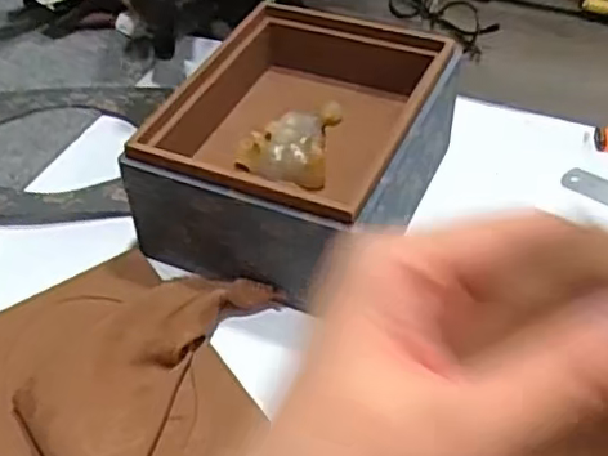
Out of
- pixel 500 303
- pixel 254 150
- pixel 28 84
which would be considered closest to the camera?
pixel 500 303

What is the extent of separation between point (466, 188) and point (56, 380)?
1.139ft

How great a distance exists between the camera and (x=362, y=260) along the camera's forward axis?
21.3 cm

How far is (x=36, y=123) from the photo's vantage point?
678 millimetres

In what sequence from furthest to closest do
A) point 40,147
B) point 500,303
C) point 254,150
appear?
point 40,147 > point 254,150 > point 500,303

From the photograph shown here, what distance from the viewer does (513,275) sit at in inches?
7.99

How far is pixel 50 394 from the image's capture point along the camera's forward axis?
1.572 feet

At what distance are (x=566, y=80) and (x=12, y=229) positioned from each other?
1.674 ft

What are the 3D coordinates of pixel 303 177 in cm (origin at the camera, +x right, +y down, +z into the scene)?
(-0.1, -3.6, 54.5)

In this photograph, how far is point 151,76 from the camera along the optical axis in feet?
2.421

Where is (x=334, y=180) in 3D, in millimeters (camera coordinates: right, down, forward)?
(22, -34, 558)

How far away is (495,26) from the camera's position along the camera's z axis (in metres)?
0.790

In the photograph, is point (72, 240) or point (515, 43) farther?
point (515, 43)

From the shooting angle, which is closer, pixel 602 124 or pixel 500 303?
pixel 500 303

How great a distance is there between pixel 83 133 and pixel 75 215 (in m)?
0.100

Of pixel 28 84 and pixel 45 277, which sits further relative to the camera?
pixel 28 84

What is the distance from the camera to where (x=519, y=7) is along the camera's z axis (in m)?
0.823

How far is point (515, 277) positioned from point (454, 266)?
1.6 centimetres

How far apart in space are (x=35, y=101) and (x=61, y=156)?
0.284 feet

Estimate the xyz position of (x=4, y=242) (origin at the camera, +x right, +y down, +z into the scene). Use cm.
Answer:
(-23.1, 1.1, 59.0)

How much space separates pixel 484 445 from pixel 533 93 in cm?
58.2

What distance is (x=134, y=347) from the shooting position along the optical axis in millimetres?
501

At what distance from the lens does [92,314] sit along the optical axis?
513 millimetres
